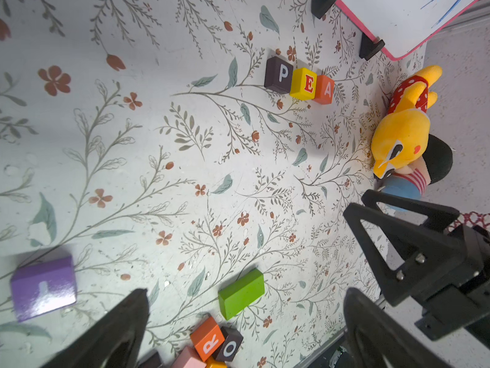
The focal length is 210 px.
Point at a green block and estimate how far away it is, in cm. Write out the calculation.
Location: (244, 292)
Endpoints: (219, 308), (263, 277)
Apparent span = √((263 - 219)² + (308 - 277)²) = 54 px
Actual span ≈ 6.2 cm
Distance = focal length · actual span / apparent span = 210 · 6.2 / 54 = 24.1 cm
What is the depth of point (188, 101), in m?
0.191
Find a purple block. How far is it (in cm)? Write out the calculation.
Location: (43, 289)
Endpoints: (38, 264), (49, 311)
Apparent span = √((49 - 38)² + (311 - 264)²) = 48 px
Actual span ≈ 3.1 cm
Distance = focal length · actual span / apparent span = 210 · 3.1 / 48 = 13.6 cm
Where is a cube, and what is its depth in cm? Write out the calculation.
Location: (207, 338)
Endpoints: (197, 328), (216, 348)
Apparent span = √((216 - 197)² + (348 - 328)²) = 28 px
Actual span ≈ 3.2 cm
Distance = focal length · actual span / apparent span = 210 · 3.2 / 28 = 24.0 cm
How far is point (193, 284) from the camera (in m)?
0.222
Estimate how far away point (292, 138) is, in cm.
28.1
